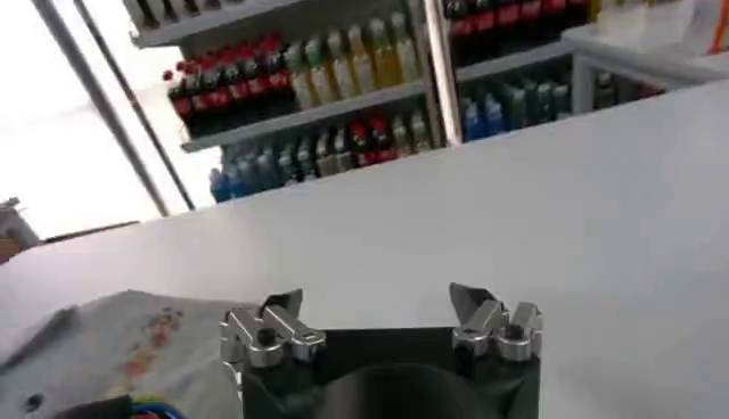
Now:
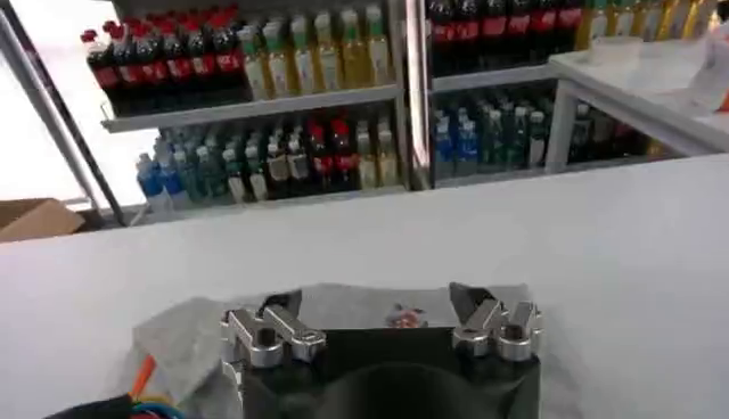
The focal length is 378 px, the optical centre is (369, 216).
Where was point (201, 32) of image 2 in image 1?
[254, 58]
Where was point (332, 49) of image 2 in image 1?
[364, 56]
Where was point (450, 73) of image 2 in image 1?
[472, 62]
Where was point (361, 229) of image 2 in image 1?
[406, 175]
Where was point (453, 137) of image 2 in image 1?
[483, 120]
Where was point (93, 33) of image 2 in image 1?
[170, 73]
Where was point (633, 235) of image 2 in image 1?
[613, 150]
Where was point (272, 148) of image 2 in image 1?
[321, 150]
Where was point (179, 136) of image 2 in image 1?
[239, 149]
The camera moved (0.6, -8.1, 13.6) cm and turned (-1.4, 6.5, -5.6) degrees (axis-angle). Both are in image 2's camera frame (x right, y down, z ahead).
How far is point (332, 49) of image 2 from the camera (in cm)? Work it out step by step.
In image 1: (364, 56)
Lens distortion: small
Without the rotation = (364, 56) rotated by (1.4, -6.5, 5.6) degrees = (337, 42)
Shift in y = 42 - 49 = -7 px, too small to triangulate
Depth ≈ 105.5 cm
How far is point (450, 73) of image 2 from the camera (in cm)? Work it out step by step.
In image 1: (472, 62)
Lens distortion: small
Without the rotation = (472, 62) rotated by (1.4, -6.5, 5.6) degrees = (443, 64)
Shift in y = 64 - 73 = -9 px, too small to triangulate
Depth ≈ 110.5 cm
